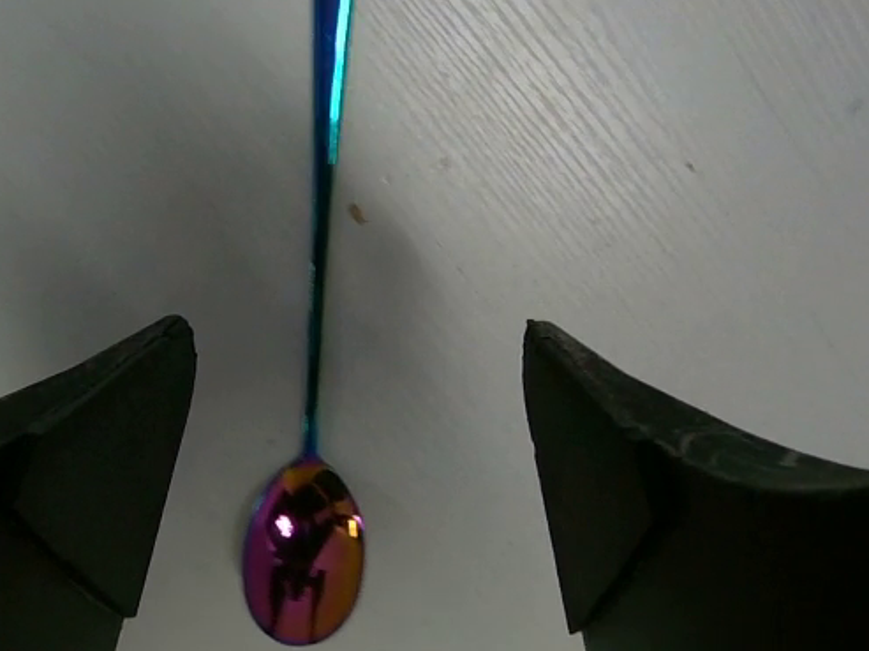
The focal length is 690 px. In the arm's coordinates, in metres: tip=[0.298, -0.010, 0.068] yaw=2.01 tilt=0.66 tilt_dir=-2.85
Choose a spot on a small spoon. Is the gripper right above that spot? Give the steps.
Small spoon: at (311, 408)
Going straight down, the gripper lands at: (340, 262)
Gap right in the image ≈ -0.010 m
Gap up in the image ≈ -0.047 m
Image right, in the arm's axes = (cos(yaw), sin(yaw)) = (cos(2.01), sin(2.01)) = (-0.425, 0.905)
Image up, in the arm's axes = (-sin(yaw), cos(yaw)) = (-0.905, -0.425)
Move = gap right · image right + gap up · image up = -0.010 · (-0.425, 0.905) + (-0.047) · (-0.905, -0.425) = (0.047, 0.011) m
New position = tip + move = (0.298, -0.010) + (0.047, 0.011) = (0.345, 0.001) m
Length of the move = √(0.047² + 0.011²) = 0.048 m
Lined up (within 0.02 m)? 0.048 ≥ 0.02, so no
